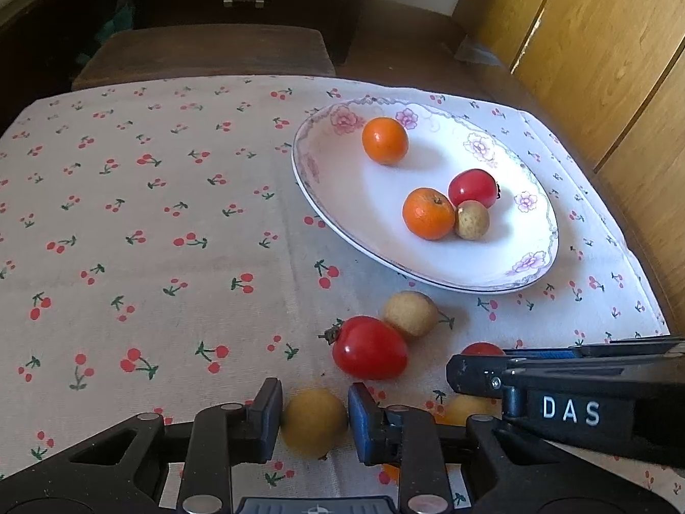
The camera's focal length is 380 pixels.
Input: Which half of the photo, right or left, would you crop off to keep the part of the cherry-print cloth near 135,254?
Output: right
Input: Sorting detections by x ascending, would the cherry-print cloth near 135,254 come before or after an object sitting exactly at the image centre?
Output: before
